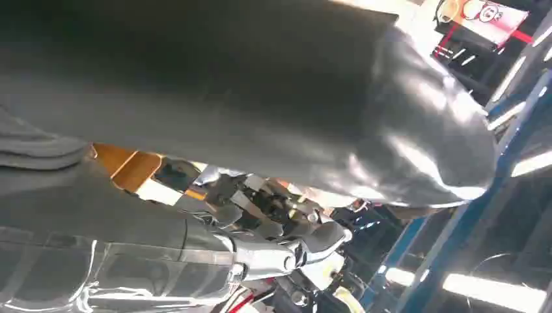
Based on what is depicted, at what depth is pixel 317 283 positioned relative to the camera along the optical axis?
79.56 inches

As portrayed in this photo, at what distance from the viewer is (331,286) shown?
2.003m

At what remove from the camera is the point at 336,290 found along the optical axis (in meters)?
1.987
